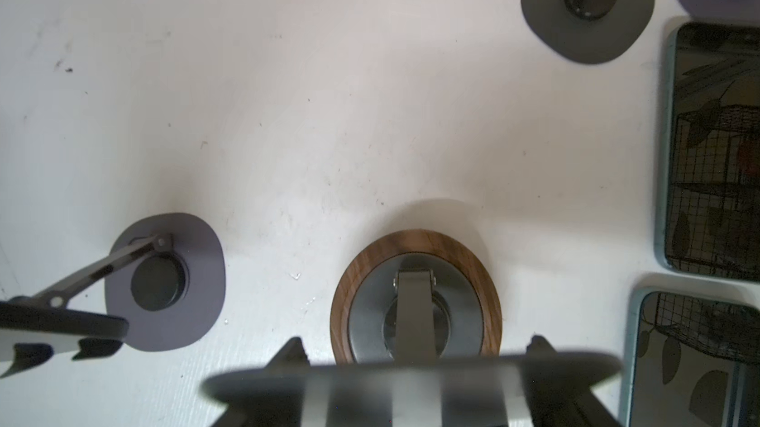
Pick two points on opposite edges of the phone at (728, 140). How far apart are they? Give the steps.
True size ≈ 14.7 cm
Endpoints: (720, 277), (735, 26)
Apparent size = √((735 − 720)² + (277 − 26)²) = 251 px
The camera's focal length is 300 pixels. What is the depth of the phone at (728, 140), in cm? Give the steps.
Depth = focal length × true size ÷ apparent size = 300 × 14.7 ÷ 251 = 17.6 cm
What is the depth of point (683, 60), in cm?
19.2
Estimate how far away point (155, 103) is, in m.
0.214
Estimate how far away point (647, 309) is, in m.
0.177
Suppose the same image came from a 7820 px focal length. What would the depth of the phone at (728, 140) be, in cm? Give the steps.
Depth = focal length × true size ÷ apparent size = 7820 × 14.7 ÷ 251 = 458.0 cm
